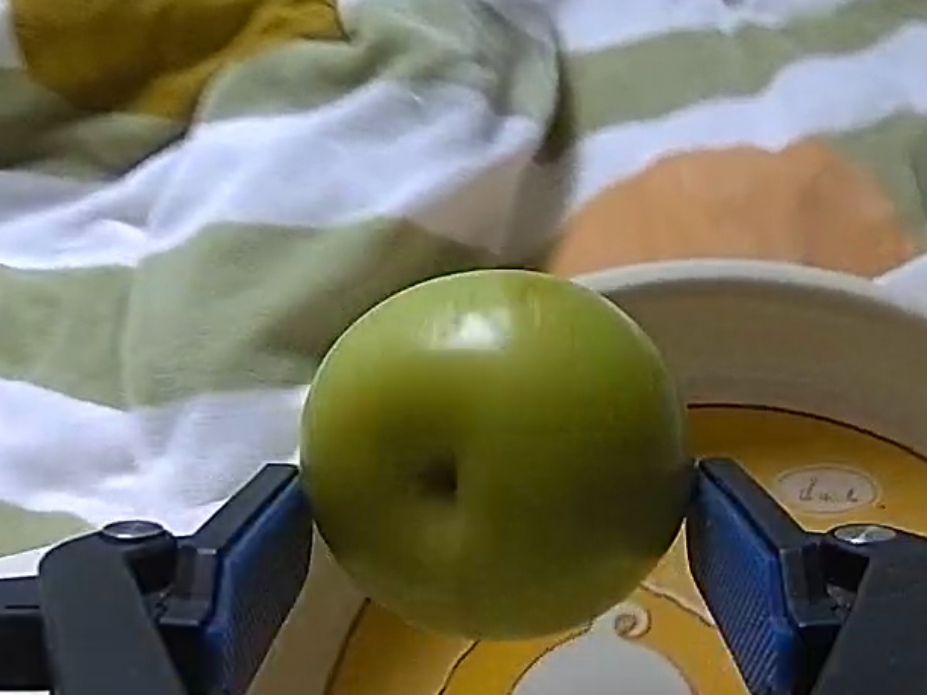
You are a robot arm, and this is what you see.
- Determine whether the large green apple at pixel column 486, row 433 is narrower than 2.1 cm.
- no
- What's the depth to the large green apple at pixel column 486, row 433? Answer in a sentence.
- It's 12.3 cm away.
